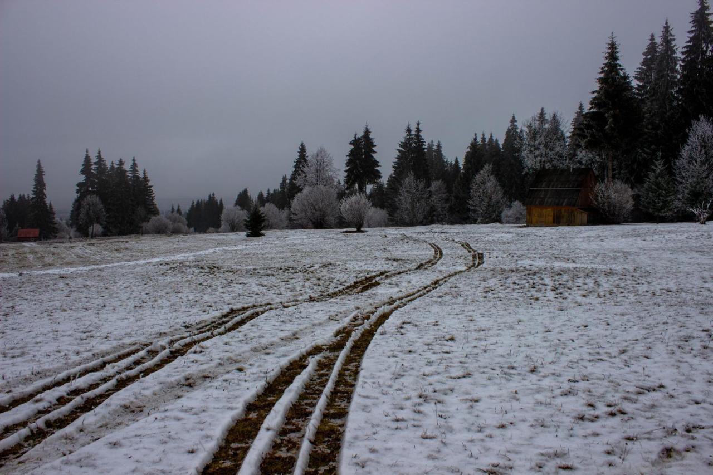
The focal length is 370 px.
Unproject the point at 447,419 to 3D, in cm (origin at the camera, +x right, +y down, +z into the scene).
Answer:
(135, 271, 546)

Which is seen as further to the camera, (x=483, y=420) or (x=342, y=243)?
(x=342, y=243)

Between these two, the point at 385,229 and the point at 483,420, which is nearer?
the point at 483,420

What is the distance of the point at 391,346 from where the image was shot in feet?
28.3

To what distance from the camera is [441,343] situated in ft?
28.8

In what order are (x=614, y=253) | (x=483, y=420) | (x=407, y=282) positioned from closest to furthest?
(x=483, y=420)
(x=407, y=282)
(x=614, y=253)

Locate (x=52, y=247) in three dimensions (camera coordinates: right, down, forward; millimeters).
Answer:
(-34421, 1134, 41312)

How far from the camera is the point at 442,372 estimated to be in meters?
7.16

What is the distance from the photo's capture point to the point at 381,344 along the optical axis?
344 inches

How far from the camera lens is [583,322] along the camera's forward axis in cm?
1007

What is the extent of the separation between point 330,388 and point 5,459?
441 centimetres

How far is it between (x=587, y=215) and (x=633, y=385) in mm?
43541

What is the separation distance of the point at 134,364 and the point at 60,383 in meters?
1.27

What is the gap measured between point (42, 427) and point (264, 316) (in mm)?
6295

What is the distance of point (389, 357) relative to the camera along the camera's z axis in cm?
794

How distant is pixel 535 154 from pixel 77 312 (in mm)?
59427

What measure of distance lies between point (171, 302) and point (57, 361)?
545 centimetres

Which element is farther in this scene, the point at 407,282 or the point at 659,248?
the point at 659,248

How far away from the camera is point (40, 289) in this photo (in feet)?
52.6

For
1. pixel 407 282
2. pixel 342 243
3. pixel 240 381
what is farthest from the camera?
pixel 342 243

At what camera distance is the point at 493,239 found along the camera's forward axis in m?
32.9

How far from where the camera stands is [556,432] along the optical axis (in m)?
5.03

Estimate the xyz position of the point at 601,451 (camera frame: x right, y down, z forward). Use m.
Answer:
(3.06, 2.68, 4.57)
